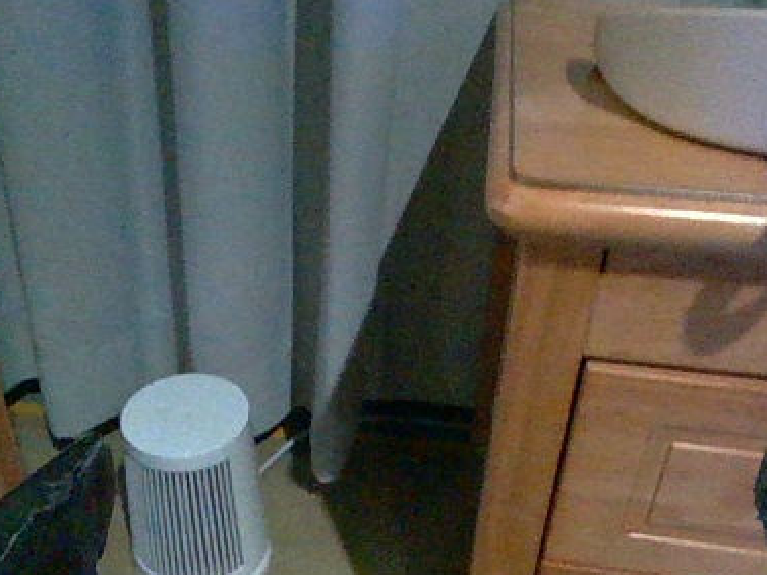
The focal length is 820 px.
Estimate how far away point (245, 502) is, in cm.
77.2
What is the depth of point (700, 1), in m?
0.631
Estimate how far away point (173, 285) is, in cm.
82.8
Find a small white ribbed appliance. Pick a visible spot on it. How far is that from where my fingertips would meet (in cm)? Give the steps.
Where the fingertips would meet: at (432, 473), depth ≈ 10.2 cm
Small white ribbed appliance: at (194, 492), depth ≈ 72.5 cm
Forward = object depth - fingertip depth = 72.5 - 10.2 = 62.3 cm
Right of the fingertips ≈ -15.8 cm
Down from the fingertips ≈ 14.9 cm
Total distance = sqrt(forward^2 + right^2 + down^2) = sqrt(62.3^2 + (-15.8)^2 + 14.9^2) = 66.0 cm
